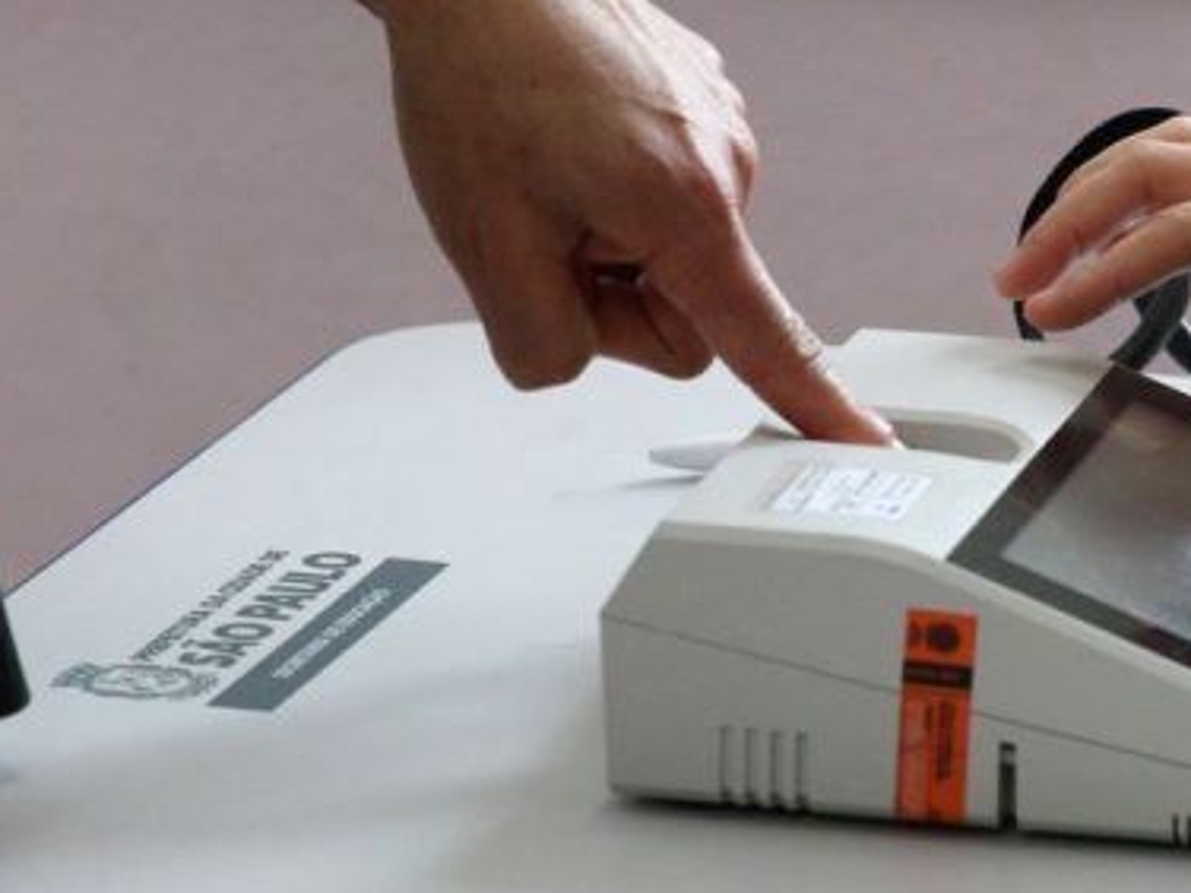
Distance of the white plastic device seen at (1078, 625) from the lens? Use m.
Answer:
1.52 m
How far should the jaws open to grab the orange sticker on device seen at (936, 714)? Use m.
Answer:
0.02 m
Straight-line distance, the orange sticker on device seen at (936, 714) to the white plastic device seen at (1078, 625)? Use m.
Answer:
0.05 m
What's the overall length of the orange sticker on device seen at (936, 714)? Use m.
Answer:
0.06 m
